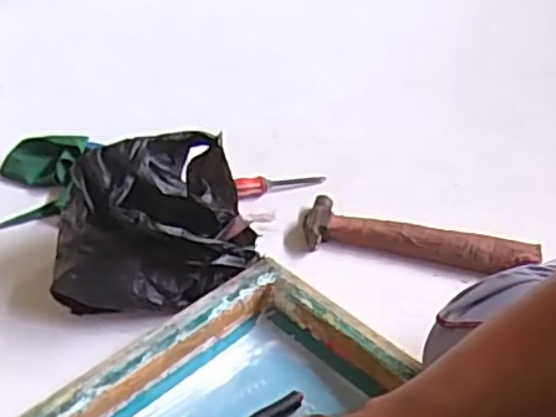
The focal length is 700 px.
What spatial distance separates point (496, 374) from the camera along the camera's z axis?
1.350 ft

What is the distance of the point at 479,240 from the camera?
2.479 ft

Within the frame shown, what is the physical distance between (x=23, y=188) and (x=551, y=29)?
2.893 ft

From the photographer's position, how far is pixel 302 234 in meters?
0.79

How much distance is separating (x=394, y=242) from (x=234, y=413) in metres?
0.27

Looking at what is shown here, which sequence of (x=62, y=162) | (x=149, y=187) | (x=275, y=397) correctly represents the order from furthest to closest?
(x=62, y=162), (x=149, y=187), (x=275, y=397)

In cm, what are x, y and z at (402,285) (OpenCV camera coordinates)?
(13.3, 8.3, 74.8)

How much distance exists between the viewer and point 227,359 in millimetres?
661

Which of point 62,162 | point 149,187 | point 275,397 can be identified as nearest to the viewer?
point 275,397

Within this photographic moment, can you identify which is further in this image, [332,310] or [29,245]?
[29,245]

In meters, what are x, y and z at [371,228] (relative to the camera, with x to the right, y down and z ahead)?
(0.103, 0.022, 0.775)

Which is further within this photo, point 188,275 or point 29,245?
point 29,245

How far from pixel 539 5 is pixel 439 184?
54.7 centimetres

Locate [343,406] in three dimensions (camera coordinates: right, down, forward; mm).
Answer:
(58, 175, 620)

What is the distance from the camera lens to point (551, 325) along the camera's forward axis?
15.83 inches

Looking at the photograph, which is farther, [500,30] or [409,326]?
[500,30]

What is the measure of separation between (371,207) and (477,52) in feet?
1.23

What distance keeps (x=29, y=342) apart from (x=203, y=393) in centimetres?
17.7

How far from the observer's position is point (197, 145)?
715 mm

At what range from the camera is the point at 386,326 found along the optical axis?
0.72 m

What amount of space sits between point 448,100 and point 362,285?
34.5 centimetres

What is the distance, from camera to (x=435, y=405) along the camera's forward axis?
16.50 inches

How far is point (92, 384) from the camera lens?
1.938 ft
